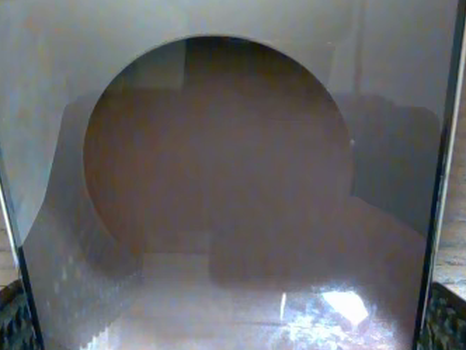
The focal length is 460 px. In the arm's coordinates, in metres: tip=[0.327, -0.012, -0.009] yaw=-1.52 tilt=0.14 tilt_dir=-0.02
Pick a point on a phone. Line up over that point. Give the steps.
Phone: at (216, 34)
Where the gripper would land: (233, 308)
Offset right in the picture ≈ -0.003 m
Offset up in the picture ≈ 0.056 m
Picture right, in the arm's axes = (cos(yaw), sin(yaw)) = (cos(-1.52), sin(-1.52)) = (0.051, -0.999)
Picture up, in the arm's axes = (-sin(yaw), cos(yaw)) = (0.999, 0.051)
Move = offset right × picture right + offset up × picture up = -0.003 × (0.051, -0.999) + 0.056 × (0.999, 0.051) = (0.056, 0.006) m
Goal = tip + move = (0.327, -0.012) + (0.056, 0.006) = (0.383, -0.006) m
Distance to move = √(0.056² + 0.006²) = 0.056 m
Lined up to begin with (within 0.02 m)? 0.056 ≥ 0.02, so no
